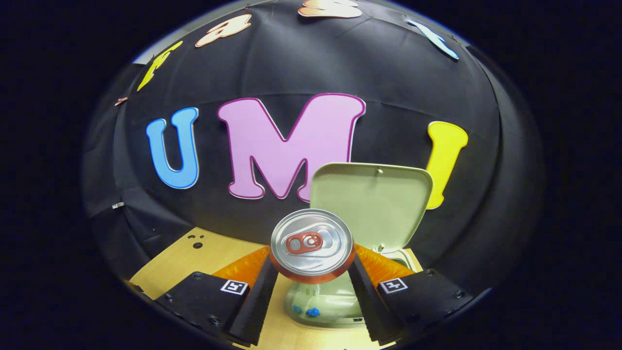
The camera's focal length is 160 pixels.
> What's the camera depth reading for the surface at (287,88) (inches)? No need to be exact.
11 in
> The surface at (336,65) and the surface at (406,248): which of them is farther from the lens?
the surface at (406,248)
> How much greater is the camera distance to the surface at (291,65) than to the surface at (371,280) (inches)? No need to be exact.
7 in
